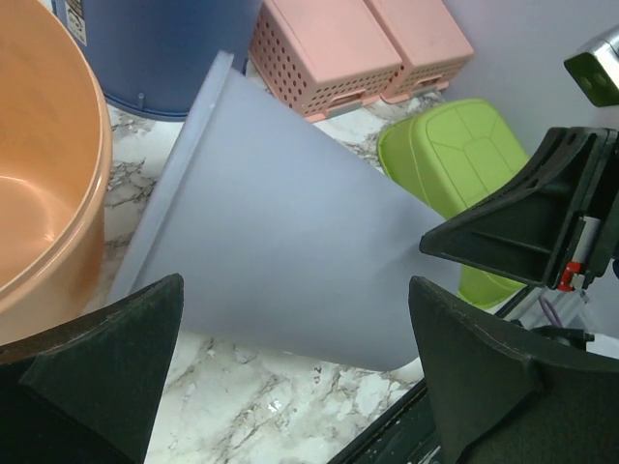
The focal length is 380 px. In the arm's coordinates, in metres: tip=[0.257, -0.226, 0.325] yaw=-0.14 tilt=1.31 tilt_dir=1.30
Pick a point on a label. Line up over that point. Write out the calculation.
Label: pixel (75, 23)
Going straight down, the gripper lands at: (221, 334)
Offset right in the picture ≈ -0.166 m
Offset up in the picture ≈ 0.326 m
Picture right, in the arm's axes = (cos(yaw), sin(yaw)) = (cos(-0.14), sin(-0.14)) = (0.990, -0.140)
Picture up, in the arm's axes = (-sin(yaw), cos(yaw)) = (0.140, 0.990)
Move = offset right × picture right + offset up × picture up = -0.166 × (0.990, -0.140) + 0.326 × (0.140, 0.990) = (-0.119, 0.346) m
Goal = tip + move = (0.257, -0.226) + (-0.119, 0.346) = (0.138, 0.120) m
Length of the move = √((-0.119)² + 0.346²) = 0.366 m
Already lined up (within 0.02 m)? 0.366 ≥ 0.02, so no
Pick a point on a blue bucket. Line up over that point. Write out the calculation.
Blue bucket: pixel (149, 50)
Going straight down, the gripper lands at: (221, 334)
Offset right in the picture ≈ -0.090 m
Offset up in the picture ≈ 0.300 m
Picture right, in the arm's axes = (cos(yaw), sin(yaw)) = (cos(-0.14), sin(-0.14)) = (0.990, -0.140)
Picture up, in the arm's axes = (-sin(yaw), cos(yaw)) = (0.140, 0.990)
Move = offset right × picture right + offset up × picture up = -0.090 × (0.990, -0.140) + 0.300 × (0.140, 0.990) = (-0.047, 0.310) m
Goal = tip + move = (0.257, -0.226) + (-0.047, 0.310) = (0.210, 0.084) m
Length of the move = √((-0.047)² + 0.310²) = 0.314 m
Already lined up (within 0.02 m)? 0.314 ≥ 0.02, so no
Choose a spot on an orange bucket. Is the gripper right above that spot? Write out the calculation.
Orange bucket: pixel (54, 118)
Going straight down, the gripper lands at: (221, 334)
Offset right in the picture ≈ -0.141 m
Offset up in the picture ≈ 0.165 m
Picture right, in the arm's axes = (cos(yaw), sin(yaw)) = (cos(-0.14), sin(-0.14)) = (0.990, -0.140)
Picture up, in the arm's axes = (-sin(yaw), cos(yaw)) = (0.140, 0.990)
Move = offset right × picture right + offset up × picture up = -0.141 × (0.990, -0.140) + 0.165 × (0.140, 0.990) = (-0.116, 0.183) m
Goal = tip + move = (0.257, -0.226) + (-0.116, 0.183) = (0.141, -0.043) m
Length of the move = √((-0.116)² + 0.183²) = 0.217 m
Lined up (within 0.02 m)? 0.217 ≥ 0.02, so no
